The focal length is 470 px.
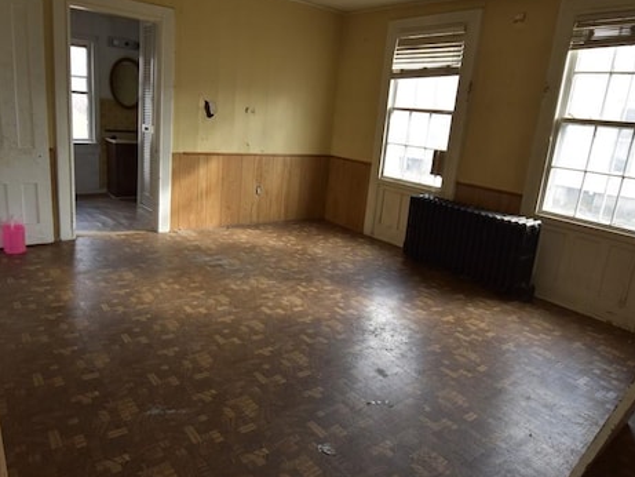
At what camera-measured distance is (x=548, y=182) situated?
425 centimetres

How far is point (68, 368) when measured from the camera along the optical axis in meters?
2.48

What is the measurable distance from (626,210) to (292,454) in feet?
10.9

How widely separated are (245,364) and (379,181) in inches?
142

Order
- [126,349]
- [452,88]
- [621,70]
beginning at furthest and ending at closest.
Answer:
[452,88]
[621,70]
[126,349]

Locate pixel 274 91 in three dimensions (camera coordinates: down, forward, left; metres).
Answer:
(-1.82, 5.80, 0.53)

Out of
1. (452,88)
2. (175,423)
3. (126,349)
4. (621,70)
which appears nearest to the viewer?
(175,423)

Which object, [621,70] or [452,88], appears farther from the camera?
[452,88]

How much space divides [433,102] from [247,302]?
3.11 m

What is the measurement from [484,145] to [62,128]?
4.05 meters

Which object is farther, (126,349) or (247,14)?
(247,14)

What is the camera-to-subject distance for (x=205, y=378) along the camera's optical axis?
2.53 metres

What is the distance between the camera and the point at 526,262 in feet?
13.9

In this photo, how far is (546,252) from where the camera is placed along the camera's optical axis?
170 inches

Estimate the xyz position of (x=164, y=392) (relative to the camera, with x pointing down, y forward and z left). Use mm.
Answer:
(777, 2377, 776)

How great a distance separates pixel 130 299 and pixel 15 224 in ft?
5.48

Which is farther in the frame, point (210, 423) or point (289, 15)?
point (289, 15)

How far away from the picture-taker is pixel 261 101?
18.7 ft

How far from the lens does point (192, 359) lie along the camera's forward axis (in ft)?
8.89

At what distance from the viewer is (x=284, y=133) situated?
603cm

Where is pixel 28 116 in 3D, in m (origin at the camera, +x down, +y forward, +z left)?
(-1.08, 4.09, 2.56)

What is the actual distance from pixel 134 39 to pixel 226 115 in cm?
278

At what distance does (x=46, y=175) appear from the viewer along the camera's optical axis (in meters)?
4.30
